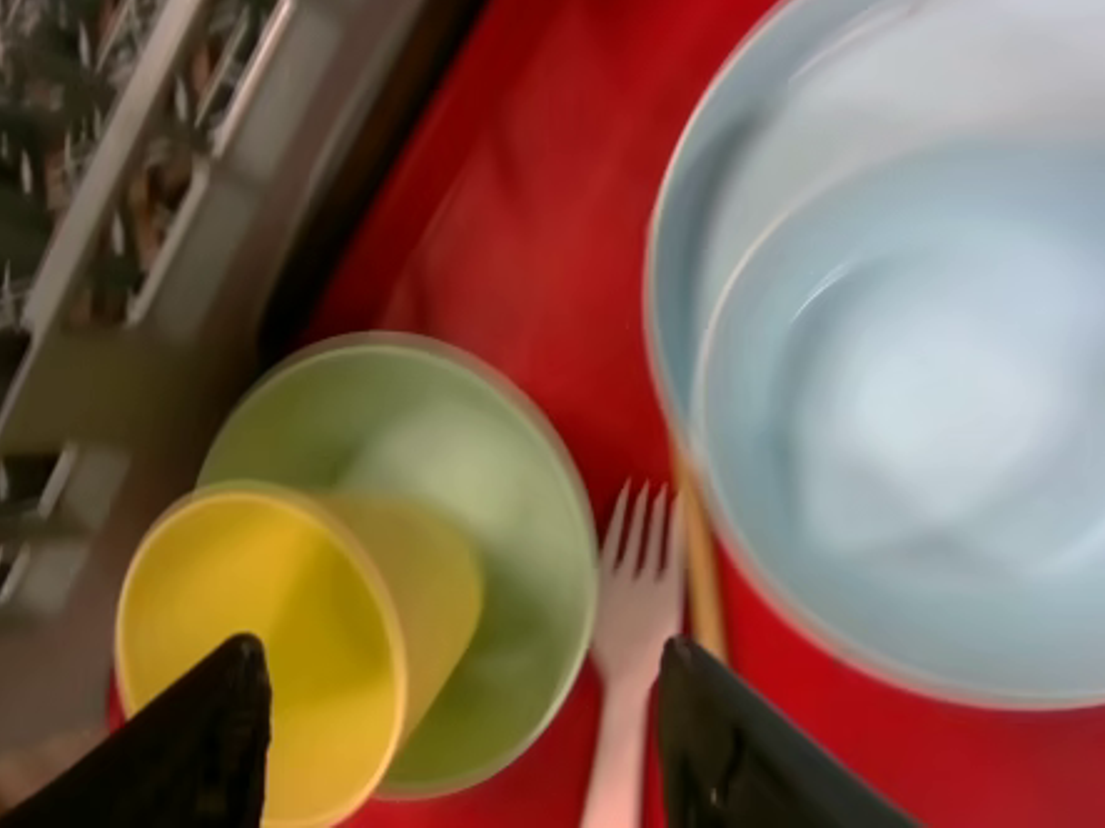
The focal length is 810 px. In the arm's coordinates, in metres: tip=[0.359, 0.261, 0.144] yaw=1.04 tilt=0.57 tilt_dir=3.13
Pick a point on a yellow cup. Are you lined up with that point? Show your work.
Yellow cup: pixel (387, 582)
Spot straight below the gripper: (618, 526)
Error right in the image ≈ -0.038 m
Error up in the image ≈ -0.004 m
Image right, in the arm's axes = (cos(yaw), sin(yaw)) = (cos(1.04), sin(1.04)) = (0.506, 0.862)
Image up, in the arm's axes = (-sin(yaw), cos(yaw)) = (-0.862, 0.506)
Move = error right × image right + error up × image up = -0.038 × (0.506, 0.862) + (-0.004) × (-0.862, 0.506) = (-0.016, -0.035) m
Goal = tip + move = (0.359, 0.261) + (-0.016, -0.035) = (0.343, 0.226) m
Length of the move = √((-0.016)² + (-0.035)²) = 0.038 m
Lined up (within 0.02 m)? 0.038 ≥ 0.02, so no
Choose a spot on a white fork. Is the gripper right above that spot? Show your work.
White fork: pixel (644, 579)
Spot straight below the gripper: (618, 526)
Error right in the image ≈ 0.007 m
Error up in the image ≈ -0.014 m
Image right, in the arm's axes = (cos(yaw), sin(yaw)) = (cos(1.04), sin(1.04)) = (0.506, 0.862)
Image up, in the arm's axes = (-sin(yaw), cos(yaw)) = (-0.862, 0.506)
Move = error right × image right + error up × image up = 0.007 × (0.506, 0.862) + (-0.014) × (-0.862, 0.506) = (0.016, -0.001) m
Goal = tip + move = (0.359, 0.261) + (0.016, -0.001) = (0.375, 0.260) m
Length of the move = √(0.016² + (-0.001)²) = 0.016 m
Lined up (within 0.02 m)? 0.016 < 0.02, so yes
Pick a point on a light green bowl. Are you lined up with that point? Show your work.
Light green bowl: pixel (382, 415)
Spot straight below the gripper: (618, 526)
Error right in the image ≈ -0.070 m
Error up in the image ≈ 0.032 m
Image right, in the arm's axes = (cos(yaw), sin(yaw)) = (cos(1.04), sin(1.04)) = (0.506, 0.862)
Image up, in the arm's axes = (-sin(yaw), cos(yaw)) = (-0.862, 0.506)
Move = error right × image right + error up × image up = -0.070 × (0.506, 0.862) + 0.032 × (-0.862, 0.506) = (-0.063, -0.044) m
Goal = tip + move = (0.359, 0.261) + (-0.063, -0.044) = (0.296, 0.217) m
Length of the move = √((-0.063)² + (-0.044)²) = 0.077 m
Lined up (within 0.02 m)? 0.077 ≥ 0.02, so no
